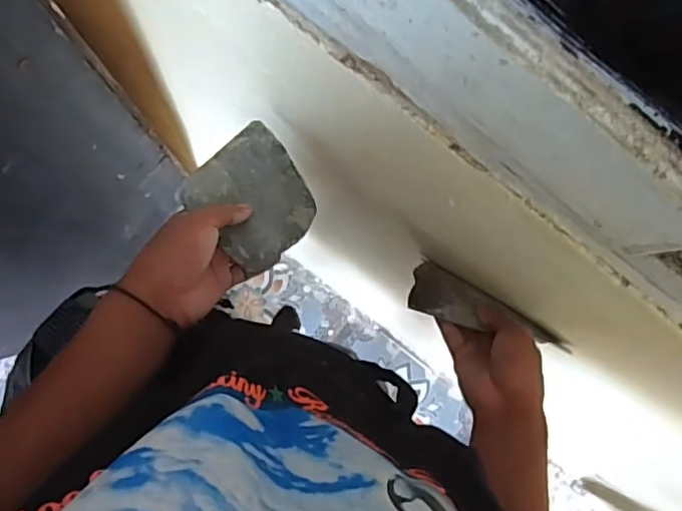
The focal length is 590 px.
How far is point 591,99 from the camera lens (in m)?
0.231

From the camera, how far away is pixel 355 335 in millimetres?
1387

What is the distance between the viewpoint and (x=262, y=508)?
24.7 cm

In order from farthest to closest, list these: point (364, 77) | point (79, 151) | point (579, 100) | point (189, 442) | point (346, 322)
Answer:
point (346, 322) > point (79, 151) > point (364, 77) > point (189, 442) > point (579, 100)

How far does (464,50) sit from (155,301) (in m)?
0.261

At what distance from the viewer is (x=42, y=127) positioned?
0.552 m

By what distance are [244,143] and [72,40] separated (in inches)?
6.53

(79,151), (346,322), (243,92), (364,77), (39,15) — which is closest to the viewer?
(364,77)

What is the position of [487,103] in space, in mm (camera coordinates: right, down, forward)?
(68, -70, 271)

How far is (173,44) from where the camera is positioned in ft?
1.806

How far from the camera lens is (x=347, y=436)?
1.121 feet

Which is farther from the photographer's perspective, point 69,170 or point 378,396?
point 69,170

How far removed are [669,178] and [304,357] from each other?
0.262 meters

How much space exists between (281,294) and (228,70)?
2.934 feet

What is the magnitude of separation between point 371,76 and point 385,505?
0.763ft

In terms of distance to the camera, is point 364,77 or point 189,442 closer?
point 189,442

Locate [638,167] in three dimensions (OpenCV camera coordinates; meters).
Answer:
(0.120, -0.035, 0.238)

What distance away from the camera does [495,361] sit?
1.607 feet

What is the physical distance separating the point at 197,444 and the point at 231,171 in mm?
276

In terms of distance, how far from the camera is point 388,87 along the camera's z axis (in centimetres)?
34.0

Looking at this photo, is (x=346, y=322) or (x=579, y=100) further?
(x=346, y=322)

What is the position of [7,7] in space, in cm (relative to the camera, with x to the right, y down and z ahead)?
(-22.3, -16.6, 39.3)

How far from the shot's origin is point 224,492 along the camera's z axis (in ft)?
0.787
